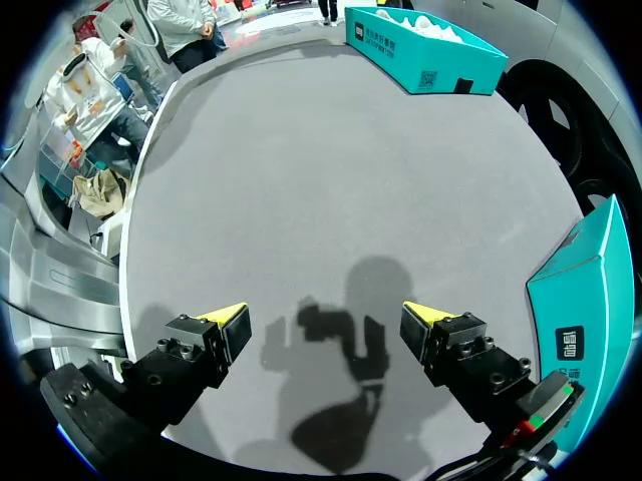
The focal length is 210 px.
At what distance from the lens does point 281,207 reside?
266 mm

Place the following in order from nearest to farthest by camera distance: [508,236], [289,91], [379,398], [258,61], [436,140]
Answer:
[379,398], [508,236], [436,140], [289,91], [258,61]

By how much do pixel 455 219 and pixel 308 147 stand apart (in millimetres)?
232

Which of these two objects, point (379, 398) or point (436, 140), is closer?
point (379, 398)

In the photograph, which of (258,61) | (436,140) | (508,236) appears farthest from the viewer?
(258,61)

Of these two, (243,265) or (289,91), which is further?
(289,91)

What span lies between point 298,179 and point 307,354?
0.217 metres

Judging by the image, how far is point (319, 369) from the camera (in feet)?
0.631

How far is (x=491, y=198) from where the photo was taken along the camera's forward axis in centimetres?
24.6

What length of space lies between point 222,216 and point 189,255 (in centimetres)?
7.4

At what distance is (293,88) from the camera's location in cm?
37.2

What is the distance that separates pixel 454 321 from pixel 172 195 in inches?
15.91

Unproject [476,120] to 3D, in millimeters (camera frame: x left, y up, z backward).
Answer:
(-309, 225, -310)

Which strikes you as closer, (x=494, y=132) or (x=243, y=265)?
(x=243, y=265)

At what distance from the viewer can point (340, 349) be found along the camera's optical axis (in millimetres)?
199

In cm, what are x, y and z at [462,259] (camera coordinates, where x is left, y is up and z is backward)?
(-16.9, -3.5, -22.1)

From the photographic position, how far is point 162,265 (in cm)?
25.1

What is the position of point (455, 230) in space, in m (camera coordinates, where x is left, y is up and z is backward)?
(-0.166, 0.000, -0.235)

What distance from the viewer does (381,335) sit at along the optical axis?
0.201 m

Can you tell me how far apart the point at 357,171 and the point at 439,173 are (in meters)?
0.121

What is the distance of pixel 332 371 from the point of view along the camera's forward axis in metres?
0.190

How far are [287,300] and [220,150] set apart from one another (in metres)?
0.276

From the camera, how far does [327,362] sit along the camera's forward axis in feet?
0.639
